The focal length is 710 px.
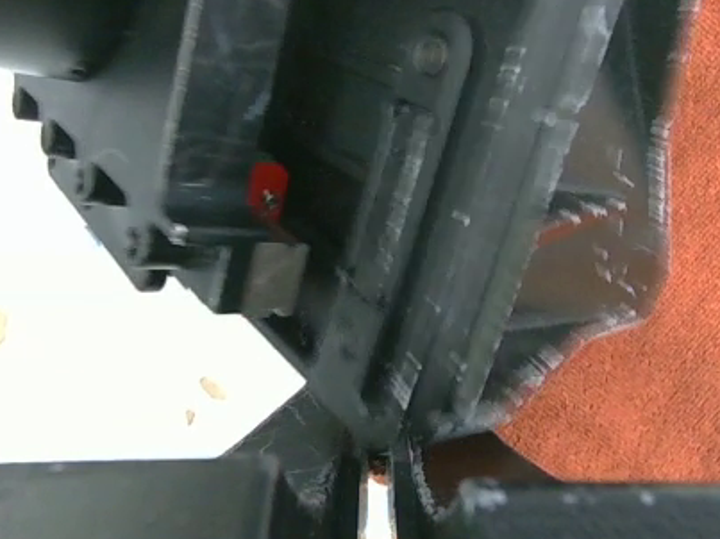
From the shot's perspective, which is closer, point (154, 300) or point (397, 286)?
point (397, 286)

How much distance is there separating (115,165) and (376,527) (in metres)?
0.160

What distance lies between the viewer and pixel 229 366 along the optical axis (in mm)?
214

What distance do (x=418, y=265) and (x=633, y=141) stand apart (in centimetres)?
5.0

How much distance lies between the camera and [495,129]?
61mm

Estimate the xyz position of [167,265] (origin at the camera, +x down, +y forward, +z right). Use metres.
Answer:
(-0.001, 0.079, -0.022)

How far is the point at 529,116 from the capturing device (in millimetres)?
61

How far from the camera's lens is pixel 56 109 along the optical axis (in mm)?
100

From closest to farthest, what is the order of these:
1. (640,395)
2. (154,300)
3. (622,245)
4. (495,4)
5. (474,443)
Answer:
(495,4)
(474,443)
(622,245)
(640,395)
(154,300)

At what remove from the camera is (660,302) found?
0.172 m

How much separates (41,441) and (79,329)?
4.2 centimetres

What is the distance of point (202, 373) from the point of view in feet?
0.708

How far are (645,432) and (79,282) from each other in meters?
0.170

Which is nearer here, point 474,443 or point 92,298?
point 474,443

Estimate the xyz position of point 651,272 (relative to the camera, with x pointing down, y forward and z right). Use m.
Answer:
(0.000, 0.119, 0.050)

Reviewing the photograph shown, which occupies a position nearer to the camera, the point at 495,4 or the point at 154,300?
the point at 495,4

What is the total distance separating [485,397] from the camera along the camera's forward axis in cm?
8.4

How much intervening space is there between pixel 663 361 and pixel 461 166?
0.438 ft

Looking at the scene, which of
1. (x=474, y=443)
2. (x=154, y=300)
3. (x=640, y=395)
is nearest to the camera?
(x=474, y=443)

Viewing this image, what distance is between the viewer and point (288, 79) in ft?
0.287

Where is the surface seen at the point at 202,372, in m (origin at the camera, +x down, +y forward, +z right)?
(0.031, 0.216, -0.048)

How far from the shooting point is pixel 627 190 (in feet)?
0.344

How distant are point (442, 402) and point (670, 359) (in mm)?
120
